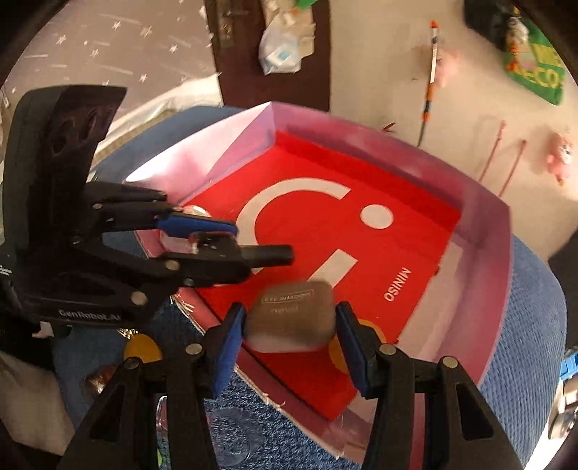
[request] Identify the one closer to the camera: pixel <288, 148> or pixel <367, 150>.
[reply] pixel <367, 150>
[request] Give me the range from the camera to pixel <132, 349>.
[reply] 131 millimeters
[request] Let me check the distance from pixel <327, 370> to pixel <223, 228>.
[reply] 125 millimeters
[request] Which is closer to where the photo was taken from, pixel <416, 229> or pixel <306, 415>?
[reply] pixel <306, 415>
